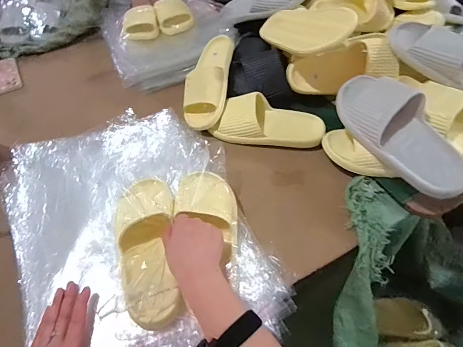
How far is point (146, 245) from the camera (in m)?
0.472
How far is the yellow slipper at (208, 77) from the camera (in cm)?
74.7
